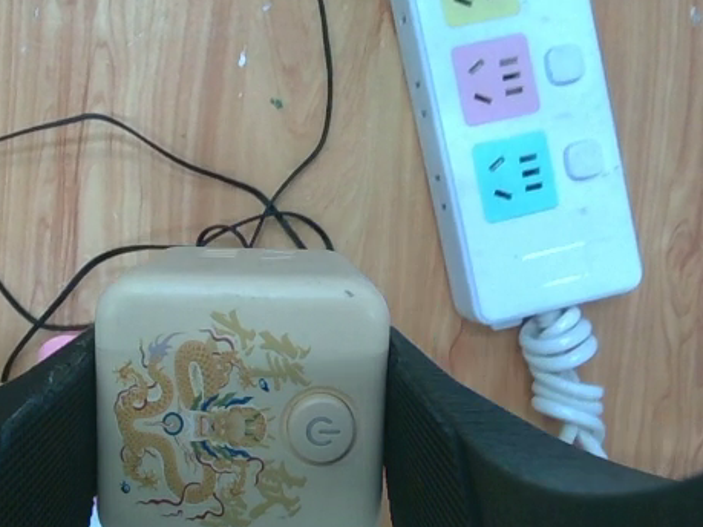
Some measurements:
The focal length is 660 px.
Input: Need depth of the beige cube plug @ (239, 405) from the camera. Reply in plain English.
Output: The camera sees the beige cube plug @ (239, 405) at a depth of 12 centimeters.
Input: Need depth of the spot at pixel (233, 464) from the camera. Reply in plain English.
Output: The camera sees the spot at pixel (233, 464) at a depth of 12 centimeters.
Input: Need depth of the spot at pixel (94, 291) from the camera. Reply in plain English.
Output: The camera sees the spot at pixel (94, 291) at a depth of 29 centimeters.
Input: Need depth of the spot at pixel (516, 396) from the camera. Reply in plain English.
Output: The camera sees the spot at pixel (516, 396) at a depth of 33 centimeters.
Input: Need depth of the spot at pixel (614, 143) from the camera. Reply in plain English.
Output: The camera sees the spot at pixel (614, 143) at a depth of 30 centimeters.
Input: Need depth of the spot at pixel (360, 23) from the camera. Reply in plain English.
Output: The camera sees the spot at pixel (360, 23) at a depth of 31 centimeters.
